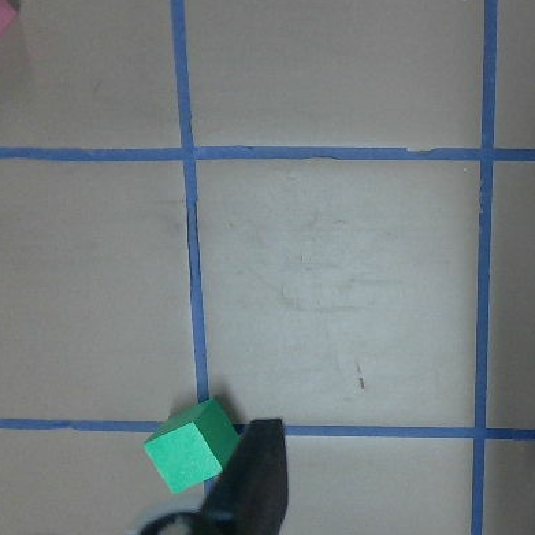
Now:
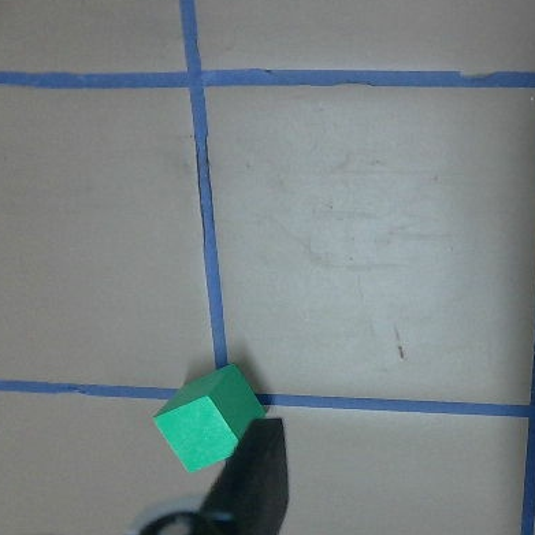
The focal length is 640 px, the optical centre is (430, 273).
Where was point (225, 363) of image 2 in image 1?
[206, 397]
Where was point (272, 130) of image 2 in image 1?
[252, 195]
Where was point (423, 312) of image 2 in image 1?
[380, 348]
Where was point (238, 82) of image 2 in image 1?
[224, 157]
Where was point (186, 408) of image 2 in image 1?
[174, 434]
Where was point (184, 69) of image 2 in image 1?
[179, 145]
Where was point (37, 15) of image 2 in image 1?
[55, 102]
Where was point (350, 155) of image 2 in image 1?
[318, 215]
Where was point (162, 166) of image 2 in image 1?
[156, 226]
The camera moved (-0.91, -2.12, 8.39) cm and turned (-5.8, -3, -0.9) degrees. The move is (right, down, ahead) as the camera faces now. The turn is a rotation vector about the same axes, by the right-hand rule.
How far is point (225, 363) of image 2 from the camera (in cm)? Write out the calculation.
In image 1: (206, 397)
Lens distortion: small
With the camera's turn undone = (206, 397) rotated by (5.8, 3, 0.9) degrees = (244, 326)
Disparity in y = 326 − 363 = -37 px
Pixels from centre = 326 − 273 = 53 px
Depth = (focal length × move down − pixels from centre × move ahead) / disparity = (640 × (-2.12) − 53 × 8.39) / (-37) = (-1356.8 − 444.67) / (-37) = -1801.47 / (-37) = 48.7 cm
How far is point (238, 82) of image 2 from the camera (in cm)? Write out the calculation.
In image 1: (224, 157)
Lens distortion: small
With the camera's turn undone = (224, 157) rotated by (5.8, 3, 0.9) degrees = (258, 88)
Disparity in x = 258 − 238 = 20 px
Pixels from centre = 258 − 430 = -172 px
Depth = (focal length × move right − pixels from centre × move ahead) / disparity = (640 × (-0.91) − (-172) × 8.39) / 20 = (-582.4 − (-1443.08)) / 20 = 860.68 / 20 = 43.0 cm
